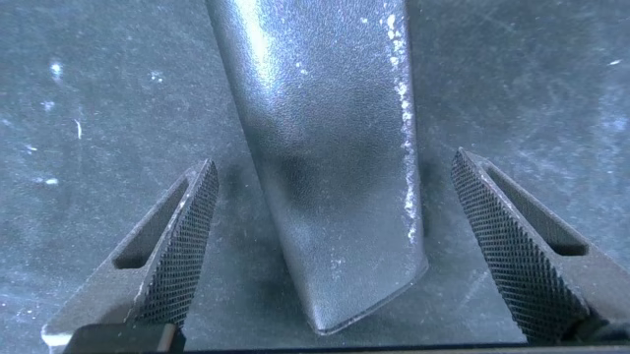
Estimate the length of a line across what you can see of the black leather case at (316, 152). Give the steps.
Actual size ≈ 6.4 cm
Endpoints: (256, 170), (414, 124)
Size in pixels = √((414 - 256)² + (170 - 124)²) = 165 px
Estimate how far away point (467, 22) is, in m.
0.136
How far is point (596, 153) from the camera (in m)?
0.171
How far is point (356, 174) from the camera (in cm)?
12.4
